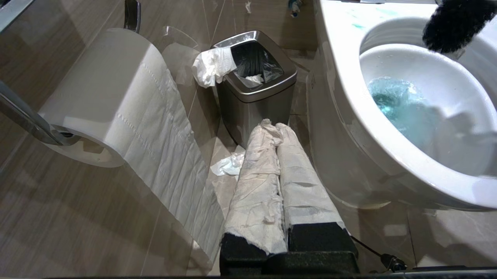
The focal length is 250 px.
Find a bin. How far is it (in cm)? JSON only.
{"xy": [252, 102], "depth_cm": 64.6}
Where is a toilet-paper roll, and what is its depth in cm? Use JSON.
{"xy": [114, 104], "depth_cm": 20.3}
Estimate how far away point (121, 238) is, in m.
0.399
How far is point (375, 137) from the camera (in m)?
0.404
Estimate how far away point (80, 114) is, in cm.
19.0
